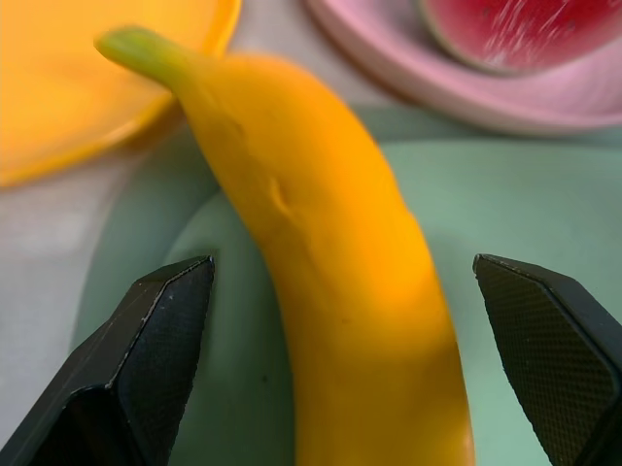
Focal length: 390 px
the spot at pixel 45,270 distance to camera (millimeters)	103
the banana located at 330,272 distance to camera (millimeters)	86
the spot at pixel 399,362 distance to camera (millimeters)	80
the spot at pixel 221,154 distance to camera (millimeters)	100
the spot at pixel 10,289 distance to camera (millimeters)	100
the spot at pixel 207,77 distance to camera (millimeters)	100
